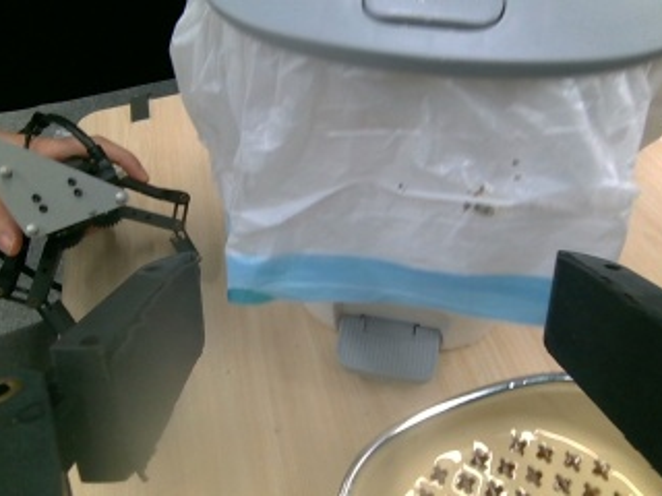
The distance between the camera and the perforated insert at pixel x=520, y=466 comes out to 18.8 cm.
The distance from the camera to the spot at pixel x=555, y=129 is 13.1 cm.
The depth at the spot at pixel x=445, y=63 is 12.4 cm.
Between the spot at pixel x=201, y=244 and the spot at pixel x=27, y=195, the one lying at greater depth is the spot at pixel x=201, y=244.
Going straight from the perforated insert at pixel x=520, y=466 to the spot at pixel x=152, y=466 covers 22.7 cm.
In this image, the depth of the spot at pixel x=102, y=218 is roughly 32.4 cm.
